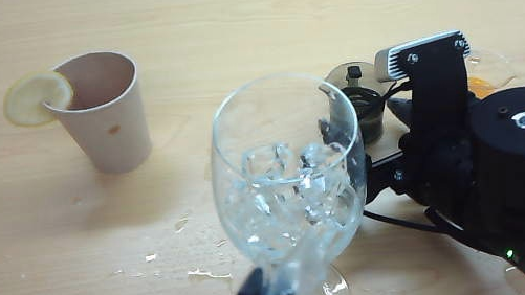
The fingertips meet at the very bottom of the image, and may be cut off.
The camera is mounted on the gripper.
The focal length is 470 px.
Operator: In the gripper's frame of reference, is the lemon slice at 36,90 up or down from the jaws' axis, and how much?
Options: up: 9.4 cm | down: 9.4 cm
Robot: down: 9.4 cm
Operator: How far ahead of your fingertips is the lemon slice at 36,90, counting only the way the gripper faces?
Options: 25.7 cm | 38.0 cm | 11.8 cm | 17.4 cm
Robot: 25.7 cm
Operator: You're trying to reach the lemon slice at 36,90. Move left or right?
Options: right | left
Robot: left
